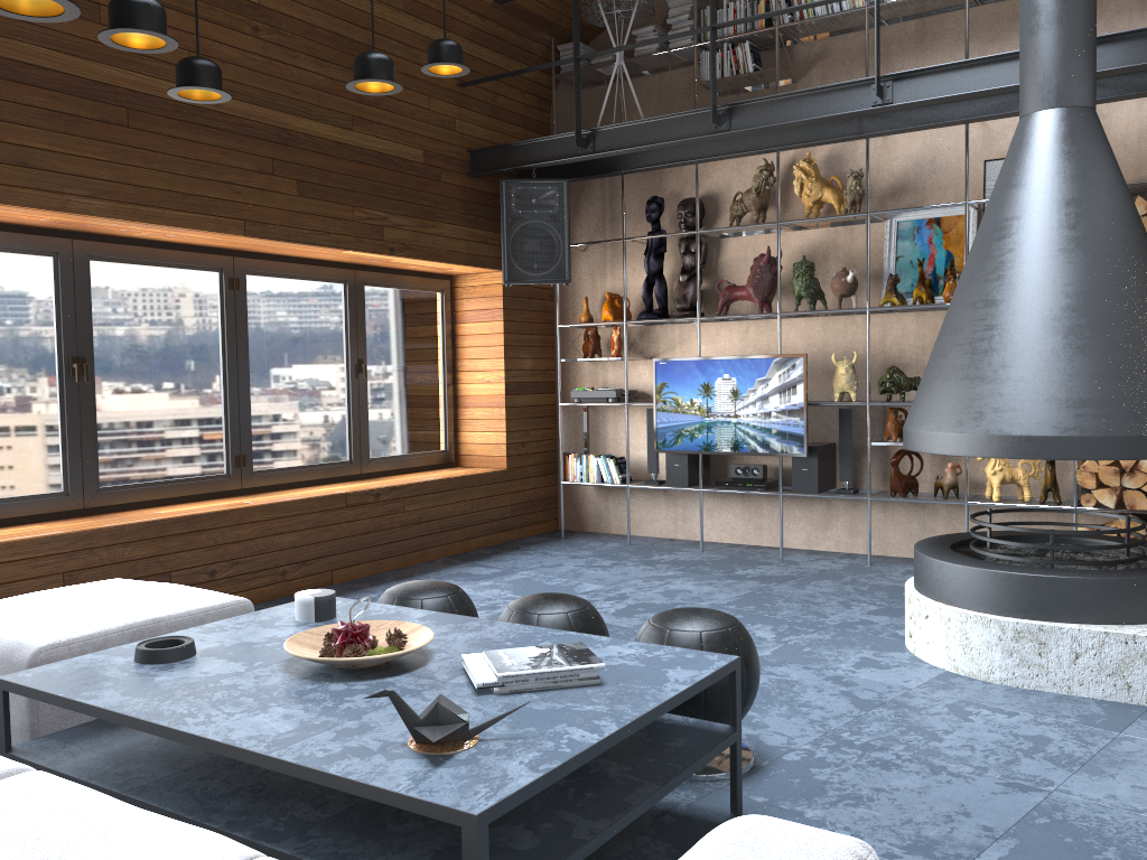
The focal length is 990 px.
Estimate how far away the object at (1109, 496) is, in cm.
543.7
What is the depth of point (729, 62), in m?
6.495
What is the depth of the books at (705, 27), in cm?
661.4
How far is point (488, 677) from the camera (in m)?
2.497
